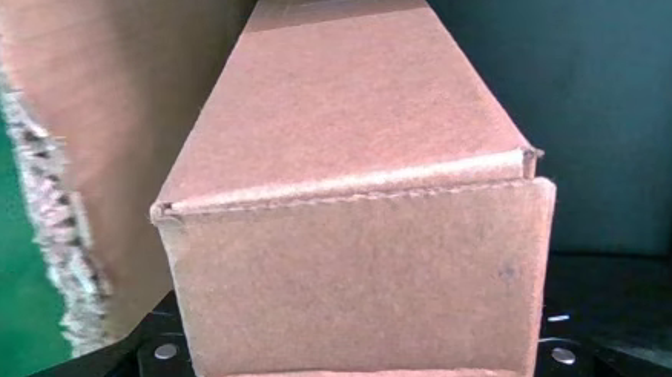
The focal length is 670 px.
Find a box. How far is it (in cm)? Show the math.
Pixel: (352, 213)
Opposite edges: (169, 258), (545, 258)
Span in pixels = 545 - 169 = 376 px
Real span ≈ 5.7 cm
Distance = focal length × real span / span in pixels = 670 × 5.7 / 376 = 10.2 cm
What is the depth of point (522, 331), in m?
0.11
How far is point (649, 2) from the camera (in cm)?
33.2
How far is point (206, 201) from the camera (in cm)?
9.9
